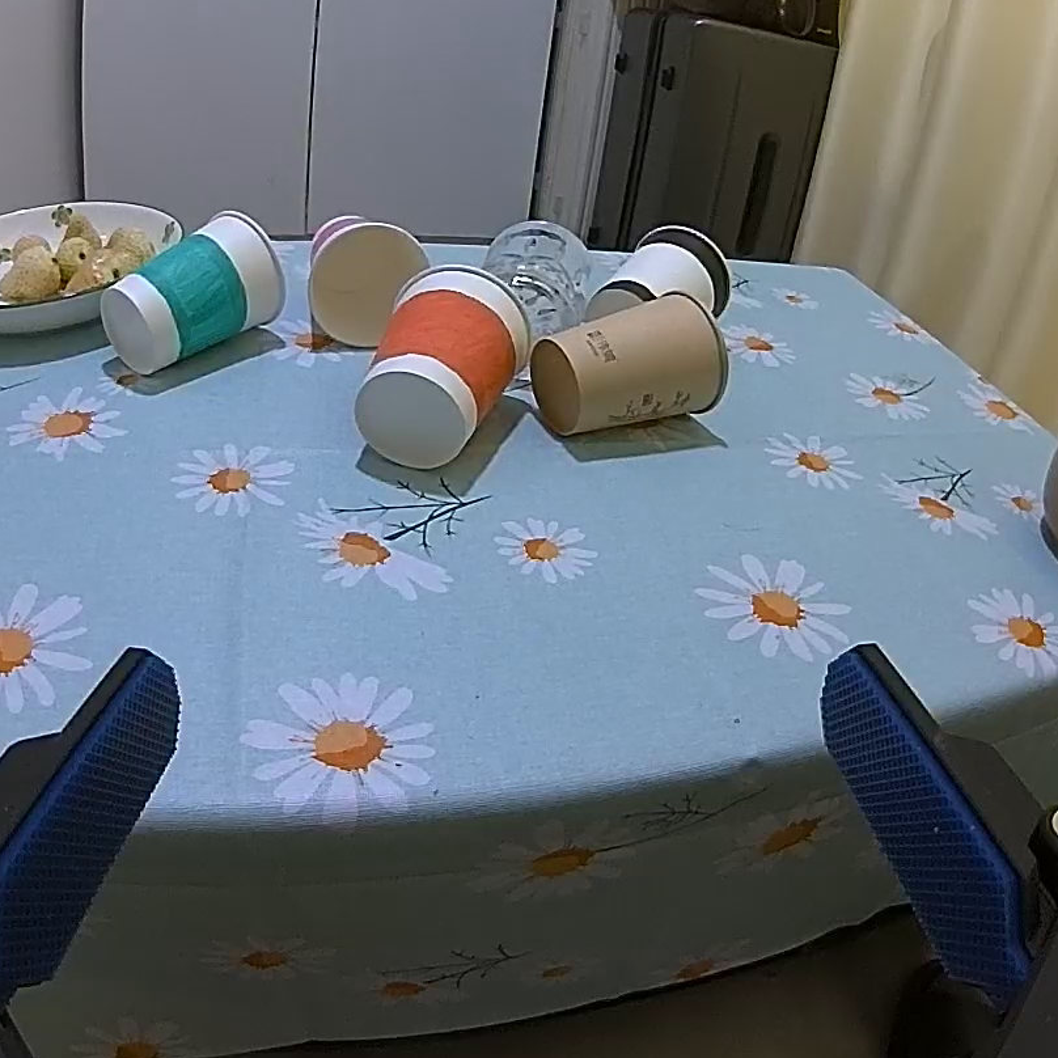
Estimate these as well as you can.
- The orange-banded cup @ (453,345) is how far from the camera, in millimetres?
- Approximately 373mm.
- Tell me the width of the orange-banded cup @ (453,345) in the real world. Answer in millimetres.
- 64mm, roughly.
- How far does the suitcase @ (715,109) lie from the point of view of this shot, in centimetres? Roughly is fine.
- Around 126cm.
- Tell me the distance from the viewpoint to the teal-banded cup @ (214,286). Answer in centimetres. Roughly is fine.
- Roughly 42cm.
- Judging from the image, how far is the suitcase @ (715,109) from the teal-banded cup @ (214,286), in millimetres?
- It's about 1083mm.
